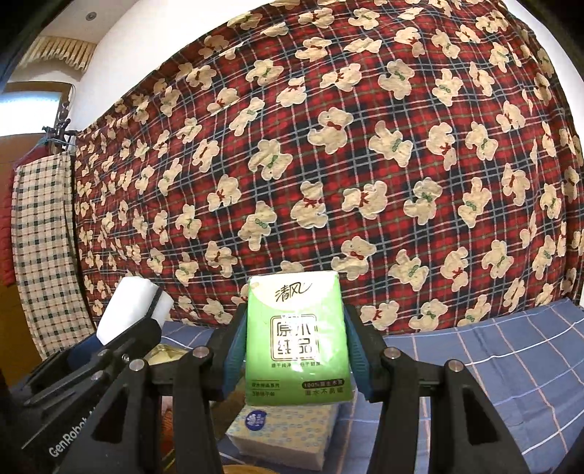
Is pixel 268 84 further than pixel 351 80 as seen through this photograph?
Yes

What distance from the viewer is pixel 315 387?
86 mm

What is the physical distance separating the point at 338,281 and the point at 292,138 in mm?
287

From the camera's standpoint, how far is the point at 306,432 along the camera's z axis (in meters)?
0.150

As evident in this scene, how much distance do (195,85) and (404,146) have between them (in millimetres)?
447

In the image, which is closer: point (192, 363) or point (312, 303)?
point (192, 363)

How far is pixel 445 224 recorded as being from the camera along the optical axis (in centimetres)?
30.5

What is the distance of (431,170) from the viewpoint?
287 millimetres

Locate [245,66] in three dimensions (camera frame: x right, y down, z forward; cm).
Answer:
(-10.1, -37.7, 33.3)

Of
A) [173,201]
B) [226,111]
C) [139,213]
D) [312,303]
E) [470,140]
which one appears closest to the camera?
[312,303]

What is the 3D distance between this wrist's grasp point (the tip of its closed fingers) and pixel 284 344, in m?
0.034

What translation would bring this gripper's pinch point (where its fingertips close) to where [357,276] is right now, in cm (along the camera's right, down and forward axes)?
(10.3, 0.5, 23.0)

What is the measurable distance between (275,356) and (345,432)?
0.188m

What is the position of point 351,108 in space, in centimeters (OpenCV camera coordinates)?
(8.7, -22.0, 28.7)

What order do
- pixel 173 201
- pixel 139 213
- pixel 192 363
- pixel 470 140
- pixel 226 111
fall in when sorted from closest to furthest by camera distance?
pixel 192 363, pixel 470 140, pixel 226 111, pixel 173 201, pixel 139 213

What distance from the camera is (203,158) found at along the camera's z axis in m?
0.379

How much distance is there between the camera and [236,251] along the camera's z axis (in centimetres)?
39.8

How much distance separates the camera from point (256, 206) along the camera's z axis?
0.367m

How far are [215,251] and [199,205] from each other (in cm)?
9.6

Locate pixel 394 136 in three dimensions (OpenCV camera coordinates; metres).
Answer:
(0.154, -0.178, 0.292)

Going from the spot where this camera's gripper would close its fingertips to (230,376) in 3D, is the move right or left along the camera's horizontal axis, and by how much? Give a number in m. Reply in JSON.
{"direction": "left", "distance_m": 0.026}

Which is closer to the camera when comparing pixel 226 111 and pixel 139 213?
pixel 226 111

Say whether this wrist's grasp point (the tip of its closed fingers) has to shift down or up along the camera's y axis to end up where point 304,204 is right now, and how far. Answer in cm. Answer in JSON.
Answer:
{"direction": "up", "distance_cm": 11.0}

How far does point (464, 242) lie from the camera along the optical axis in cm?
30.0

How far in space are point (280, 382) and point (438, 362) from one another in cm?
29.9

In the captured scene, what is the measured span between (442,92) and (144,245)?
72.3 centimetres

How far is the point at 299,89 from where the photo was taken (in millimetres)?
309
